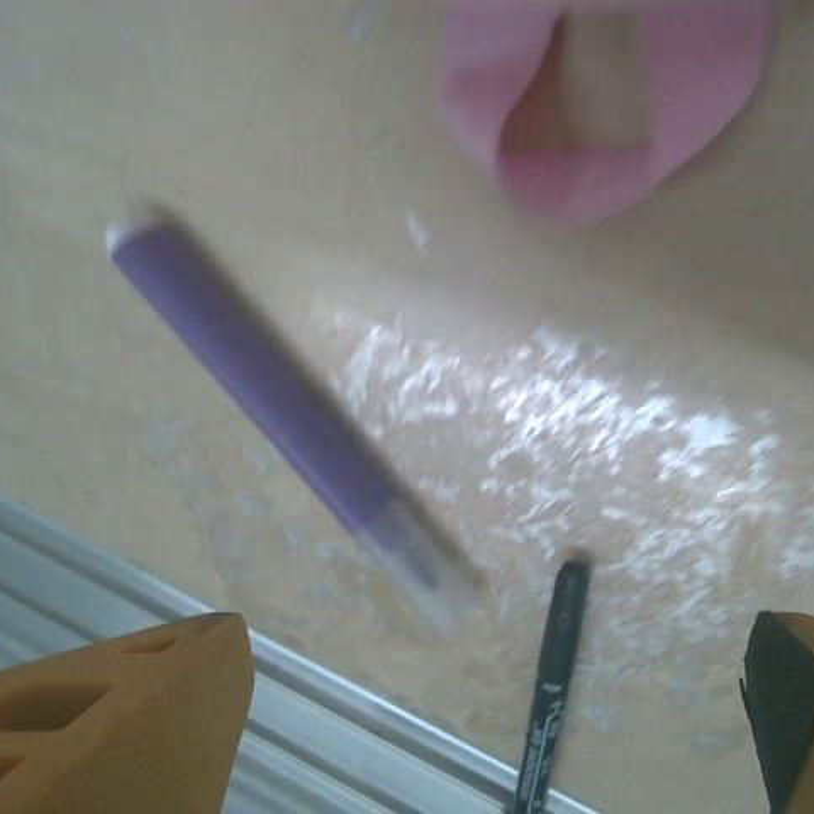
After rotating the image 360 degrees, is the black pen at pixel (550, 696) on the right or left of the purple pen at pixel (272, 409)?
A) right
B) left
A
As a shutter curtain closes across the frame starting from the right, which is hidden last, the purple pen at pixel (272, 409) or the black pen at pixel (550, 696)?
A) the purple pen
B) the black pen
A
